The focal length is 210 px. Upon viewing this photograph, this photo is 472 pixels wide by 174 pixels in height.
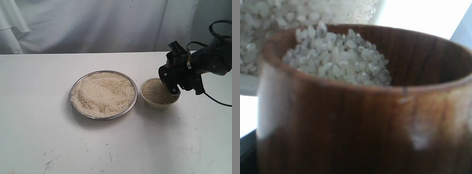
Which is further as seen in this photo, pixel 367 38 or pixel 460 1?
pixel 460 1

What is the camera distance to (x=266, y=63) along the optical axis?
0.063 metres

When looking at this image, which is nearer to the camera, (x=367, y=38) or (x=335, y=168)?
(x=335, y=168)

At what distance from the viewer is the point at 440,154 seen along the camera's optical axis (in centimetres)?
6.1

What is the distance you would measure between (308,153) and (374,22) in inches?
4.50

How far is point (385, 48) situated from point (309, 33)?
4.3 cm

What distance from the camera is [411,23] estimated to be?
271 mm

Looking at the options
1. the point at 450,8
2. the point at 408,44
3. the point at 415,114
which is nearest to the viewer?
the point at 415,114

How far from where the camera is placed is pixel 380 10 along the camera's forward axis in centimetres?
14.9

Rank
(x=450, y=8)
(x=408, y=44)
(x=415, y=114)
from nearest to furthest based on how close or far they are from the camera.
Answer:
(x=415, y=114) → (x=408, y=44) → (x=450, y=8)

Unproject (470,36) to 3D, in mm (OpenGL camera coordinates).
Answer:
(291, 129, -537)

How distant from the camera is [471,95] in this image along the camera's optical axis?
62 mm

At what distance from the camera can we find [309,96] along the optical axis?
0.055 metres

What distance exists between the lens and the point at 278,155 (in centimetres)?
6.6

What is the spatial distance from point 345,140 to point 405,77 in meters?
0.071

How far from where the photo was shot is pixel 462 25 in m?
0.548

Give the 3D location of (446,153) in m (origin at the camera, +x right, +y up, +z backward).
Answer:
(0.026, -0.019, -0.062)

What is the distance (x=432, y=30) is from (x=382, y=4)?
19.5cm

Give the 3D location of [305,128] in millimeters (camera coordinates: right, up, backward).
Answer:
(-14, -11, -59)

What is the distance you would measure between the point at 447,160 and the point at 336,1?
3.90 inches

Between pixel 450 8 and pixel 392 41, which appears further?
pixel 450 8

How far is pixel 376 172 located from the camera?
0.191 feet

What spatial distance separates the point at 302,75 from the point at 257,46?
0.229 feet
